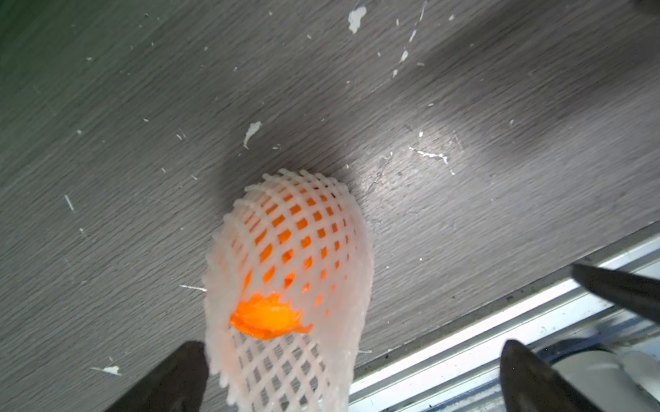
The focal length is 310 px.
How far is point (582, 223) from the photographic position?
18.2 centimetres

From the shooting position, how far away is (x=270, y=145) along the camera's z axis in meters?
0.164

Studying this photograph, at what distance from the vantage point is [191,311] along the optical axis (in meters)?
0.212

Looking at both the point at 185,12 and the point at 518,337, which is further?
the point at 518,337

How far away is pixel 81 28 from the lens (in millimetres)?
142

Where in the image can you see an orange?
(266,317)

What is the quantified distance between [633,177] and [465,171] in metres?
0.102

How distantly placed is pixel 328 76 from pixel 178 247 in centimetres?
13.0

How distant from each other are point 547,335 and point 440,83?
0.628 ft

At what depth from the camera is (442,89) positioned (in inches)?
5.91

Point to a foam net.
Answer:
[301,378]

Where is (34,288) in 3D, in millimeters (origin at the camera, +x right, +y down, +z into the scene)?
(-185, 48, 205)

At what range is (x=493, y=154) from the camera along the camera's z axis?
0.539ft

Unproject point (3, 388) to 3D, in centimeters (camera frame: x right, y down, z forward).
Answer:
(-23.7, 12.4, 24.3)

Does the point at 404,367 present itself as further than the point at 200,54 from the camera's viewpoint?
Yes

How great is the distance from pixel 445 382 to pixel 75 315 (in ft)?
0.876

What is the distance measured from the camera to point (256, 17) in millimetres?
138

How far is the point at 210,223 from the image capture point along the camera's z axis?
184mm
